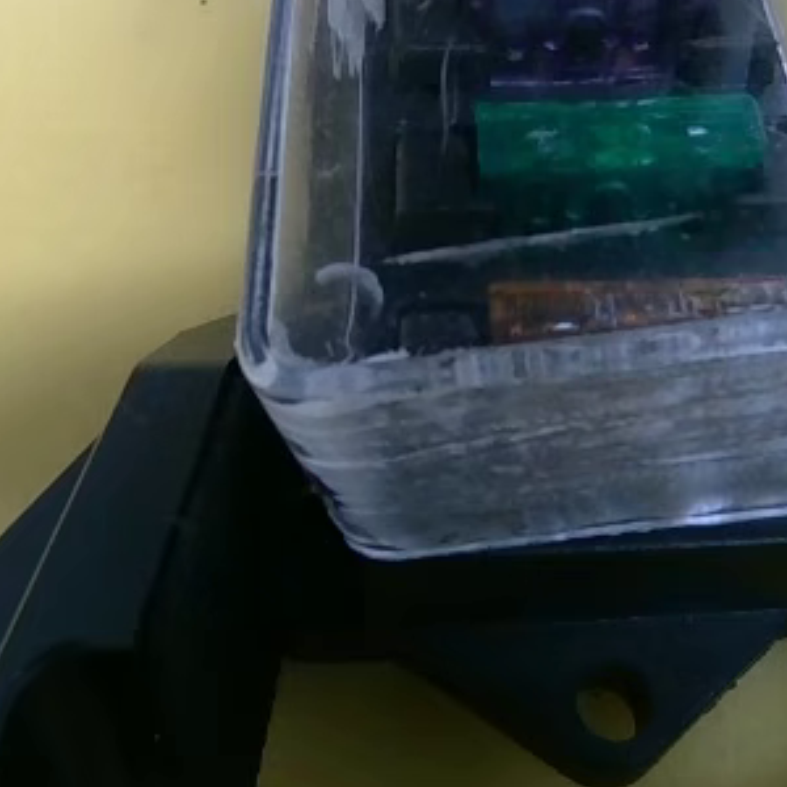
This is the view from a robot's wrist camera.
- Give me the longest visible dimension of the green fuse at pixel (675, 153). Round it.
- close to 0.02 m
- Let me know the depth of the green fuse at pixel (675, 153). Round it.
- Estimated at 0.07 m.
